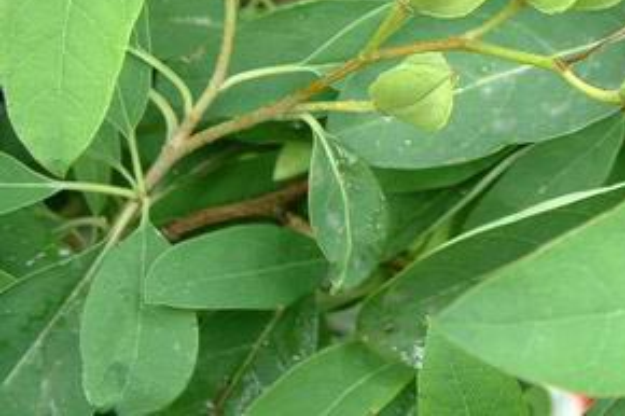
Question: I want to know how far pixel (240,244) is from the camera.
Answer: 0.274 meters.

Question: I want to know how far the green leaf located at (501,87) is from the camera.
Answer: 0.274 meters.

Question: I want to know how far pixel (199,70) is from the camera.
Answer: 0.291 meters.

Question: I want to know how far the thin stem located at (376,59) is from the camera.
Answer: 0.250 meters.

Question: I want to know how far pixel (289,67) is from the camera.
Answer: 0.275 meters.

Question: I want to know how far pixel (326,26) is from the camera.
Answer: 0.285 meters.

